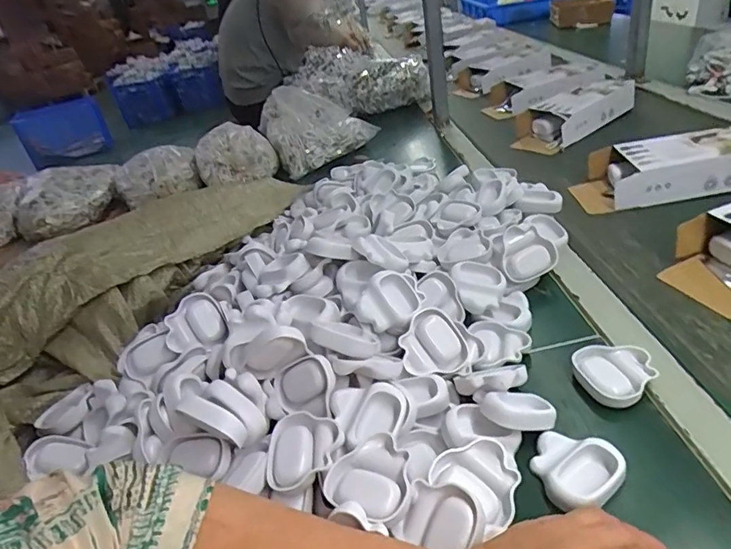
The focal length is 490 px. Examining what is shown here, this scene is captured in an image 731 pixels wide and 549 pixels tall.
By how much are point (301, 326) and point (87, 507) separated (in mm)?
221

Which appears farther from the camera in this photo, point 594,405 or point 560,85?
point 560,85

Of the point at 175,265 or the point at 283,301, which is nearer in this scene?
the point at 283,301

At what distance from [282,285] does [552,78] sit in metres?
0.754

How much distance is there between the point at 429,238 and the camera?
1.951ft

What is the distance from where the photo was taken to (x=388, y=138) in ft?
3.283

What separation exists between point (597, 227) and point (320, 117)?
587 millimetres

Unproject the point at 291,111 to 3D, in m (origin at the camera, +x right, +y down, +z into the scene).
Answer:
(-0.156, -0.343, 1.031)

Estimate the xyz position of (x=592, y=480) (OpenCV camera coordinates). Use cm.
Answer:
(16.8, 15.2, 36.2)

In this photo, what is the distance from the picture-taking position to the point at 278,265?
1.734ft

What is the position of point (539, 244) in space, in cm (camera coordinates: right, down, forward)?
(19.0, -3.2, 53.6)

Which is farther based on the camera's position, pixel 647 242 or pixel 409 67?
pixel 409 67

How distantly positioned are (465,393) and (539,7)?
5.465 ft

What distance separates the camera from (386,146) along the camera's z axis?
0.996 meters

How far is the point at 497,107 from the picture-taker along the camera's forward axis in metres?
1.028

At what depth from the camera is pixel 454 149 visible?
3.166ft

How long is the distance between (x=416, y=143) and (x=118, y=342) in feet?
2.254

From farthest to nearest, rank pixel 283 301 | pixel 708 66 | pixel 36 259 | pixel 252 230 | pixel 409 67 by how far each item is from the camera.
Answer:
pixel 409 67 > pixel 708 66 > pixel 252 230 > pixel 36 259 > pixel 283 301

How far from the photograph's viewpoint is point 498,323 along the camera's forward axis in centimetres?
49.8

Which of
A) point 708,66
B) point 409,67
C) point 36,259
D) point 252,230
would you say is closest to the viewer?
point 36,259

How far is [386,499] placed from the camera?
33.5 cm

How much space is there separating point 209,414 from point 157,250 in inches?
11.58

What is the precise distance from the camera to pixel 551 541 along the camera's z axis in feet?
0.889
